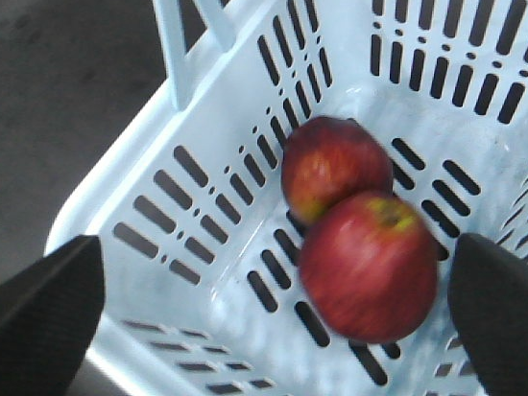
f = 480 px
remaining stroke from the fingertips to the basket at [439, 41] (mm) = 212
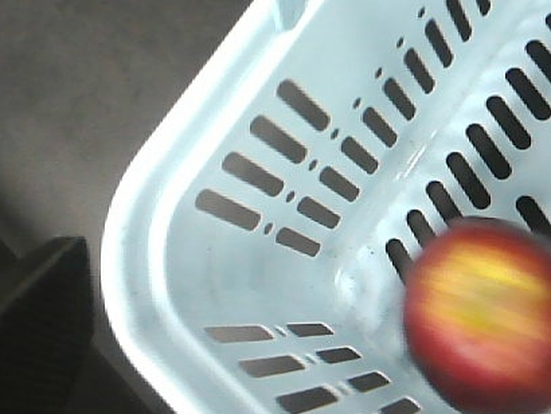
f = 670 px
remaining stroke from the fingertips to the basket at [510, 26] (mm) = 236
